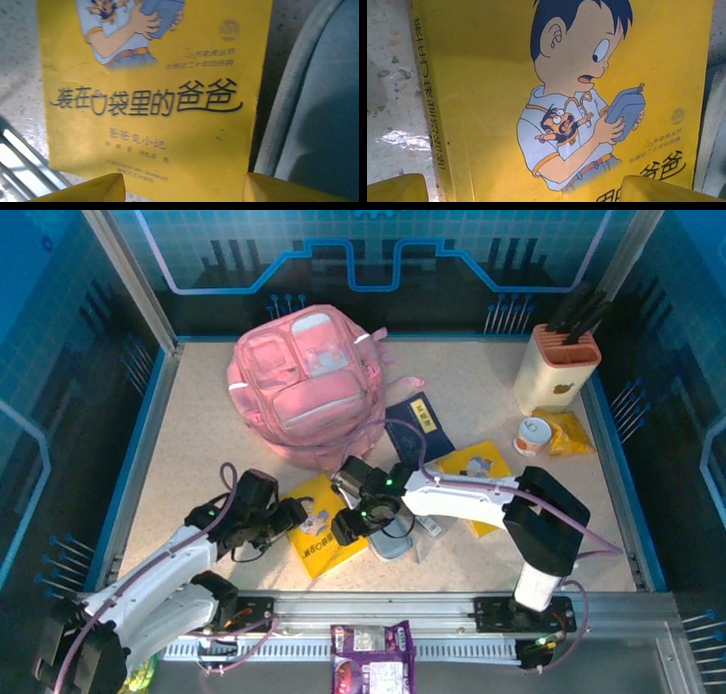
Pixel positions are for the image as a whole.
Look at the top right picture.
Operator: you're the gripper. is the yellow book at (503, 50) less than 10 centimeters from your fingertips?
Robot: yes
